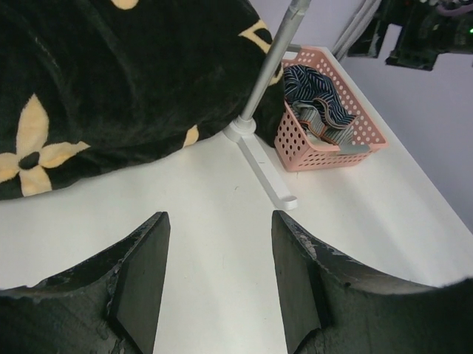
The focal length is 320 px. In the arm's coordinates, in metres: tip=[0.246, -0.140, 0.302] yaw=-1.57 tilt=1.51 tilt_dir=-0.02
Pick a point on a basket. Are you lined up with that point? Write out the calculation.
Basket: at (298, 147)
Spot straight below the gripper: (144, 332)
Error right in the image ~ 0.216 m
Error up in the image ~ 0.296 m
Image right, in the arm's axes = (cos(yaw), sin(yaw)) = (cos(-1.57), sin(-1.57)) = (0.001, -1.000)
Image up, in the arm's axes = (-sin(yaw), cos(yaw)) = (1.000, 0.001)
Move = error right * image right + error up * image up = 0.216 * (0.001, -1.000) + 0.296 * (1.000, 0.001) = (0.296, -0.216) m
Target = tip + move = (0.246, -0.140) + (0.296, -0.216) = (0.542, -0.356) m
Distance to move = sqrt(0.296**2 + (-0.216)**2) = 0.366 m
Lined up (within 0.02 m)? 0.366 >= 0.02, so no
